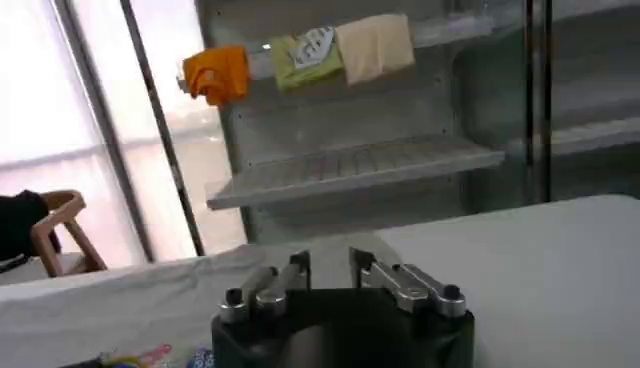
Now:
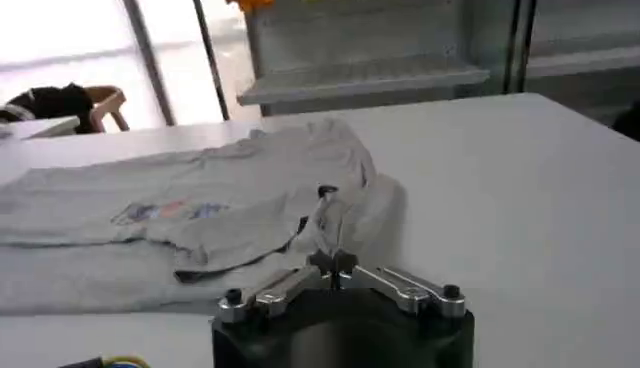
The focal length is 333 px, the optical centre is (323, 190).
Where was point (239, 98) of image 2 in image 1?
[210, 202]
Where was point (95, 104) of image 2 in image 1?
[51, 211]
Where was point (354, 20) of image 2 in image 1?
[338, 105]
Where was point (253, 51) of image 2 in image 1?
[229, 146]
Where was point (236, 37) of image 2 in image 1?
[207, 132]
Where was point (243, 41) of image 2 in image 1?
[216, 137]
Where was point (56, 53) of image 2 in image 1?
[14, 158]
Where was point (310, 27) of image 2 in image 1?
[290, 116]
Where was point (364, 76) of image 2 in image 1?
[356, 166]
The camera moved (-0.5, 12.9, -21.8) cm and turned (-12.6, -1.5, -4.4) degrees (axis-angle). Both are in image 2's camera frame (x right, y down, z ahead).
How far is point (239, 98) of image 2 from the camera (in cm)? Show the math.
Match in image 1: (210, 202)
Lens distortion: small
With the camera's turn undone = (210, 202) rotated by (12.6, 1.5, 4.4) degrees = (220, 120)
Shift in y = 120 - 98 = 22 px
Pixels from centre = 120 - 190 = -70 px
Depth = (focal length × move down - pixels from centre × move ahead) / shift = (333 × 12.9 - (-70) × (-21.8)) / 22 = (4295.7 - 1526) / 22 = 2769.7 / 22 = 125.9 cm
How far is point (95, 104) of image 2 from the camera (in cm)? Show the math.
Match in image 1: (51, 211)
Lens distortion: small
With the camera's turn undone = (51, 211) rotated by (12.6, 1.5, 4.4) degrees = (63, 117)
Shift in x = 63 - 95 = -32 px
Pixels from centre = 63 - 323 = -260 px
Depth = (focal length × move right - pixels from centre × move ahead) / shift = (333 × (-0.5) - (-260) × (-21.8)) / (-32) = (-166.5 - 5668) / (-32) = -5834.5 / (-32) = 182.3 cm
